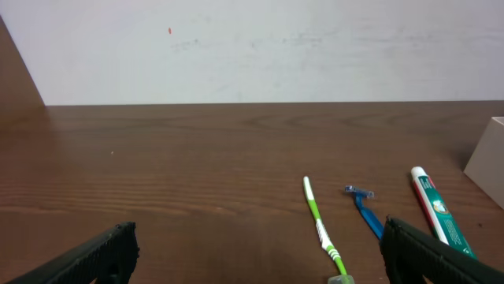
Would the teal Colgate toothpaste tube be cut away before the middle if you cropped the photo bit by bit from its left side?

no

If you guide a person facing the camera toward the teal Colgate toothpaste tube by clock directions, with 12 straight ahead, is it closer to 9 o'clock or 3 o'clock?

9 o'clock

